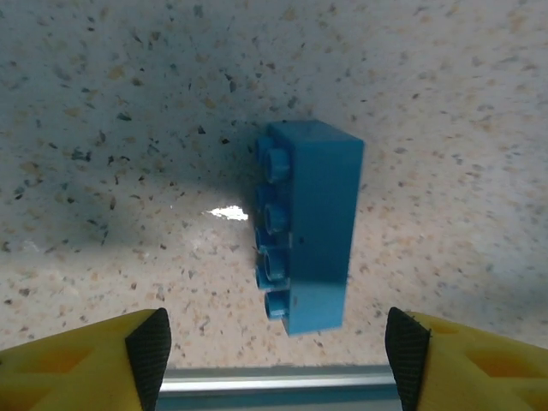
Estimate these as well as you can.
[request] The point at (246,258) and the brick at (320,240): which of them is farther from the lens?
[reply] The point at (246,258)
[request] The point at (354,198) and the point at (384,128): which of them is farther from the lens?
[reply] The point at (384,128)
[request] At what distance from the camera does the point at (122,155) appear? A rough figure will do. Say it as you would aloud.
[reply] One hundred four millimetres
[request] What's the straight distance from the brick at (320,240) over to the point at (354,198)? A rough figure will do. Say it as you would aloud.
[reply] Fifteen millimetres
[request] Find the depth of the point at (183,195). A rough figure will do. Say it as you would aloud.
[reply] One hundred thirteen millimetres
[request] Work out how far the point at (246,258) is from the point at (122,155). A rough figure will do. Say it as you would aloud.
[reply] Fifty-seven millimetres
